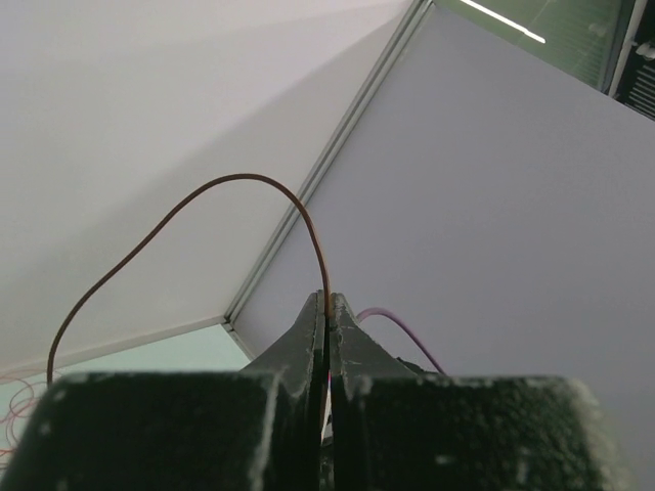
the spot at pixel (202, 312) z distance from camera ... 1069 millimetres.
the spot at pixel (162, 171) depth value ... 676 millimetres.
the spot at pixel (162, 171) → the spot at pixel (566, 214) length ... 739 millimetres.
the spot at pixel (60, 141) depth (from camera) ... 526 millimetres.
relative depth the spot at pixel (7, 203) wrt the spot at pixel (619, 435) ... -190 millimetres.
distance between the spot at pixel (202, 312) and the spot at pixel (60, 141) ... 627 millimetres.
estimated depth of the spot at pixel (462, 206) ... 849 millimetres.
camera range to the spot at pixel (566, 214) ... 750 millimetres.
